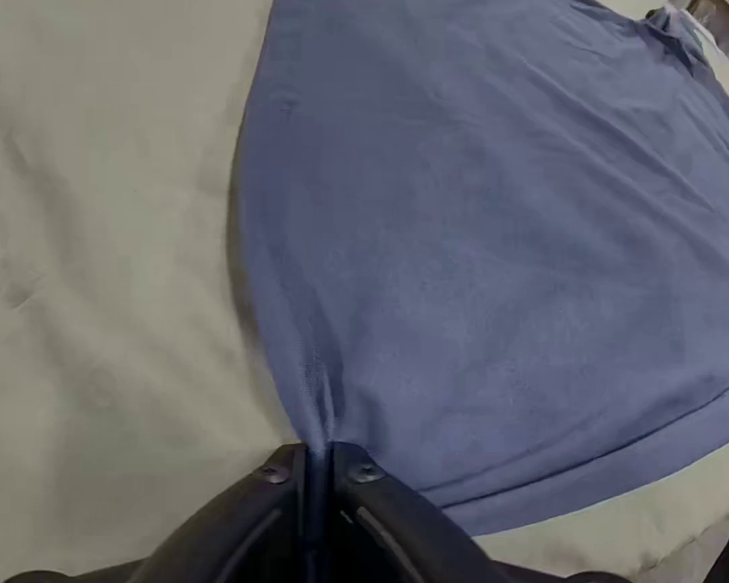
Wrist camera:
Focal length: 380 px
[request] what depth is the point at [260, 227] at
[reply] ~15.8 cm
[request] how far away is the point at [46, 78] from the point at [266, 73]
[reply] ~13.6 cm
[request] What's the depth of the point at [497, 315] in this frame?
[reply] ~17.9 cm
